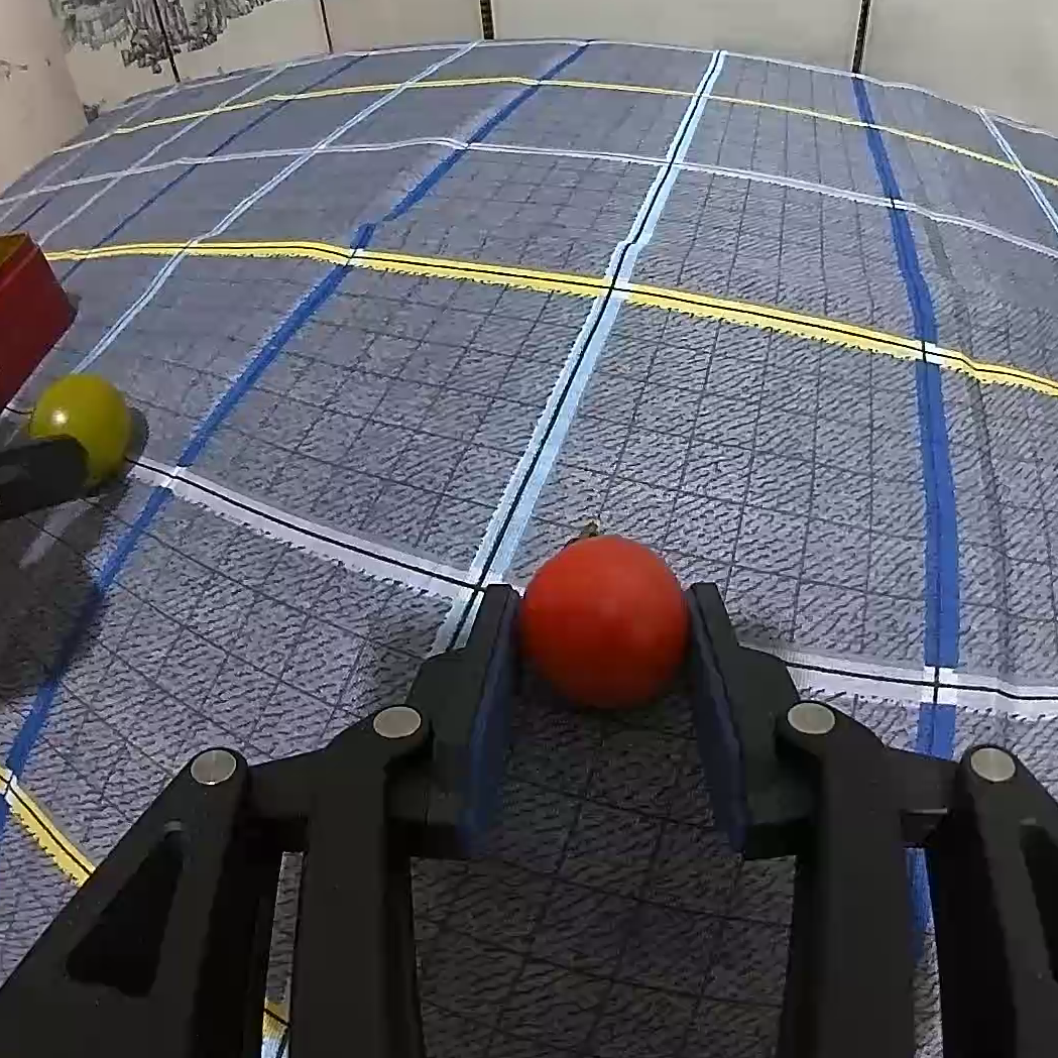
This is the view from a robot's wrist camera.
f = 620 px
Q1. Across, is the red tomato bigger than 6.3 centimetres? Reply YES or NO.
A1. NO

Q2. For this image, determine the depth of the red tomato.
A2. 10.1 centimetres

